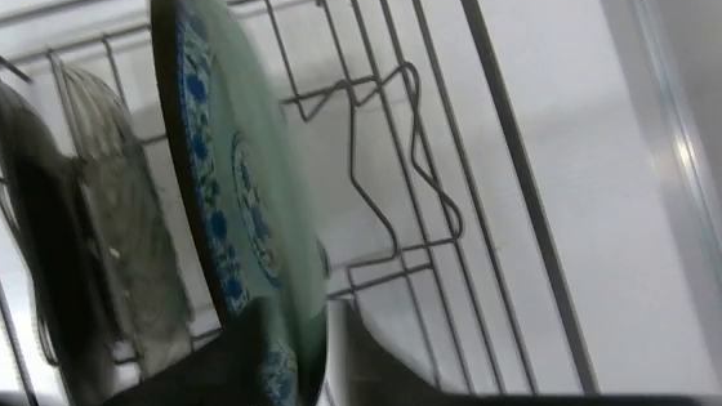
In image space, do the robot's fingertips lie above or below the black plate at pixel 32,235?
The robot's fingertips appear below the black plate at pixel 32,235 in the picture.

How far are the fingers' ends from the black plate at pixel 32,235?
Around 8.3cm, I'd say.

